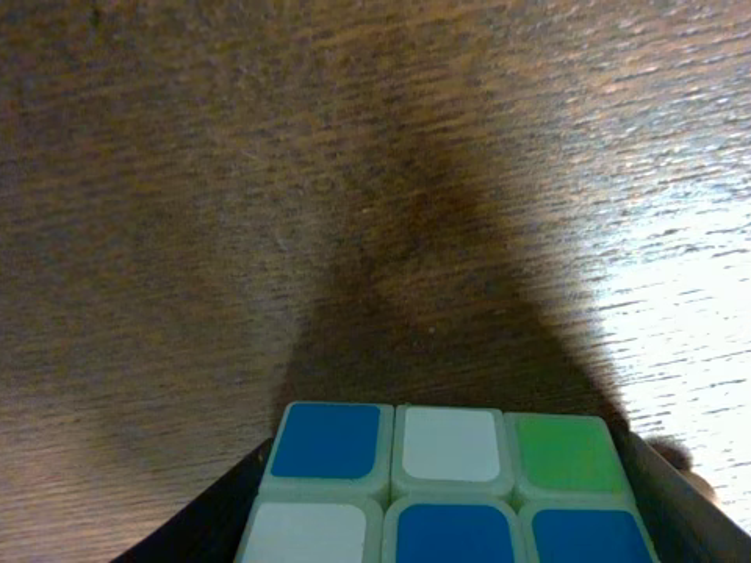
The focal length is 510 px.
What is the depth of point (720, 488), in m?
0.102
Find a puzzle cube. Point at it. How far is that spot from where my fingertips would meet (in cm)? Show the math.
Where the fingertips would meet: at (430, 466), depth ≈ 9.5 cm
Puzzle cube: at (462, 530), depth ≈ 6.6 cm
Ahead = object depth - fingertip depth = 6.6 - 9.5 = -2.9 cm
Right of the fingertips ≈ 0.4 cm
Down from the fingertips ≈ -0.2 cm
Total distance = √(ahead² + right² + down²) = √((-2.9)² + 0.4² + (-0.2)²) = 2.9 cm
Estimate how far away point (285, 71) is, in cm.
6.4
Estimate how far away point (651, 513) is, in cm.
6.9
